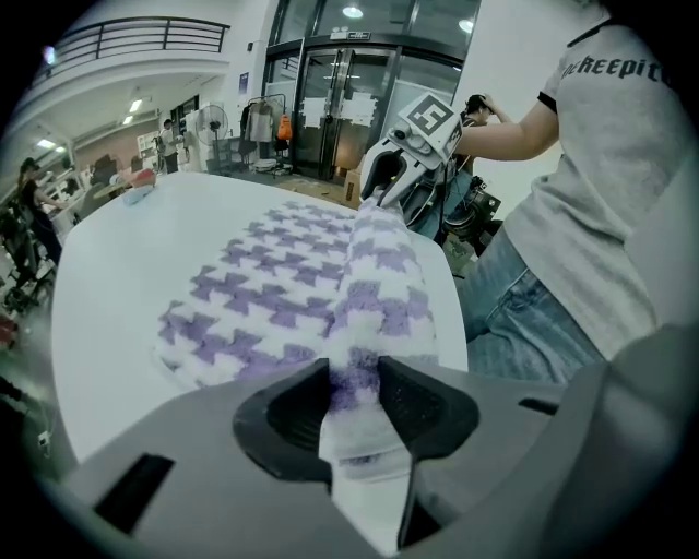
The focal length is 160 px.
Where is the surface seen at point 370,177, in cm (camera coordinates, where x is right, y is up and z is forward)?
(3.0, 17.1, 25.4)

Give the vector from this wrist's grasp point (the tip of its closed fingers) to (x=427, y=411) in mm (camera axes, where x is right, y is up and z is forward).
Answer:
(22, 0, -57)

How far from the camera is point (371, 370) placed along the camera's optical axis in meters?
0.096

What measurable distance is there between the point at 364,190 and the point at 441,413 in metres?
0.293

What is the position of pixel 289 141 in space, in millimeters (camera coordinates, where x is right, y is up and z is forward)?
(-1858, 4048, 3878)

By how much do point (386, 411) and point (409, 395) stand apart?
0.109 ft

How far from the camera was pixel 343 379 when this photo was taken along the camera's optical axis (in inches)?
3.70

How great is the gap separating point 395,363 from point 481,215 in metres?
3.127

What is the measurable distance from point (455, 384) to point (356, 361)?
0.061 m

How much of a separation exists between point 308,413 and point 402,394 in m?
0.048

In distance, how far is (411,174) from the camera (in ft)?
0.739

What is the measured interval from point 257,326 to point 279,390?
106 millimetres

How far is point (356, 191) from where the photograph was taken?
3188 mm

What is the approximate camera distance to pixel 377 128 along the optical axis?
3.194 metres

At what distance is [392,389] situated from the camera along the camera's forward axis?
7.9cm

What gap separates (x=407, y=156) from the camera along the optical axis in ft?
0.729

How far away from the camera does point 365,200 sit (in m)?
0.268

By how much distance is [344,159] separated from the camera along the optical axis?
3925 millimetres

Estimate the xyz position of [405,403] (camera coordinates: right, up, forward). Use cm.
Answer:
(2.5, -6.1, 6.7)
